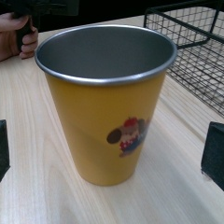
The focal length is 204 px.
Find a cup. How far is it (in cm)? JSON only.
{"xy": [104, 107], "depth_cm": 10.7}
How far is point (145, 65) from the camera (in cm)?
15.1
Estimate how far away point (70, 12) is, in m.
0.303
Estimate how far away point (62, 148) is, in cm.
21.1
